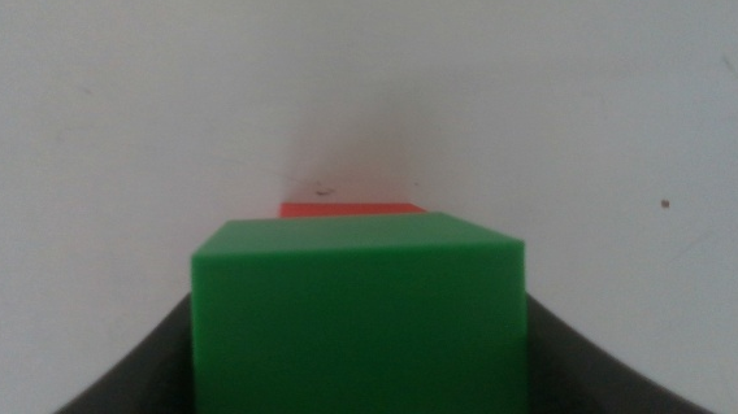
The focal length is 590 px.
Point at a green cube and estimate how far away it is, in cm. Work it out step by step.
Location: (359, 309)
Edges: (192, 313), (525, 313)
Size in pixels = 525 - 192 = 333 px
Actual size: about 5.4 cm
Depth = focal length * actual size / size in pixels = 590 * 5.4 / 333 = 9.6 cm
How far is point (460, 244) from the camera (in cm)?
10.1
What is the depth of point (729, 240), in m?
0.223
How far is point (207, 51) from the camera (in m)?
0.204
